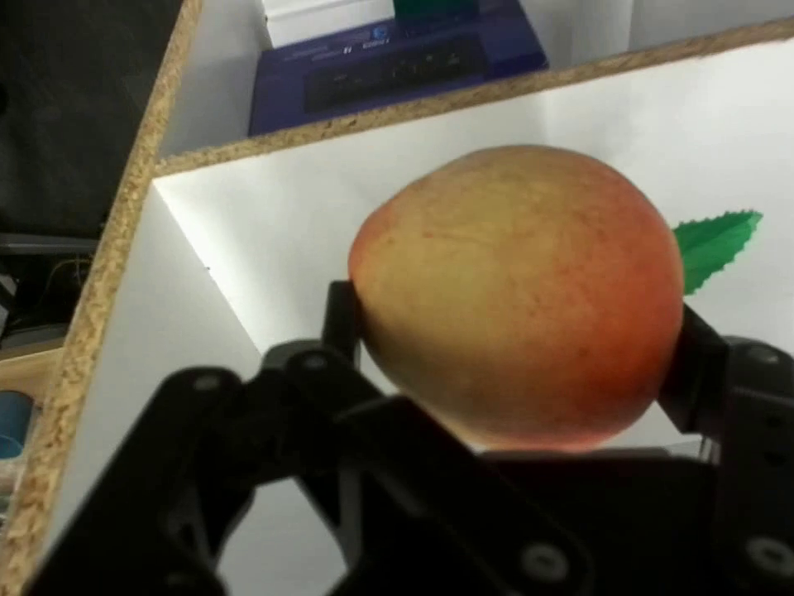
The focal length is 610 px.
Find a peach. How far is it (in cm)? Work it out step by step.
Position in the image: (516, 274)
Endpoints: (356, 292), (681, 302)
Size in pixels = sqrt((681 - 356)^2 + (302 - 292)^2) = 325 px
True size ≈ 7.3 cm
Distance from the camera = focal length * true size / size in pixels = 610 * 7.3 / 325 = 13.7 cm
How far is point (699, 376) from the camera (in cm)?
12.9
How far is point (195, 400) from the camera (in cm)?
10.5
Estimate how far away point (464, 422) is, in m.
0.138
